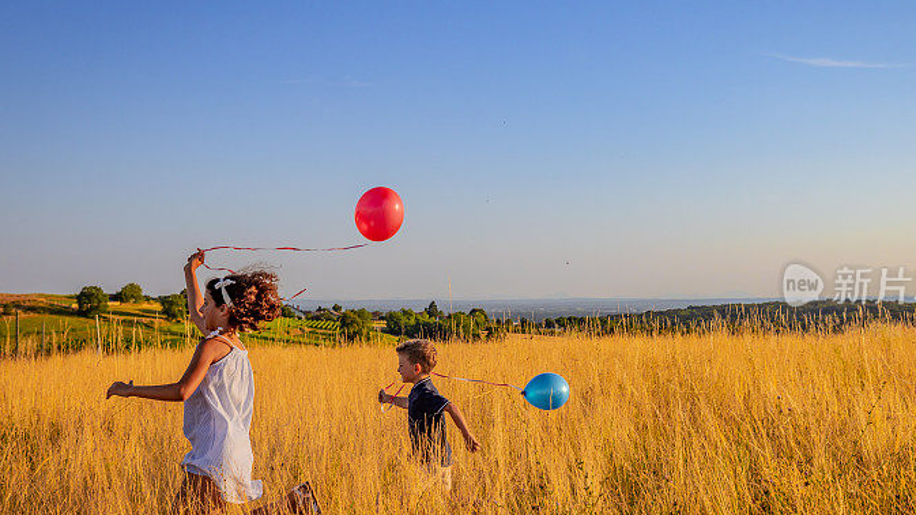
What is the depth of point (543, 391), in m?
4.664
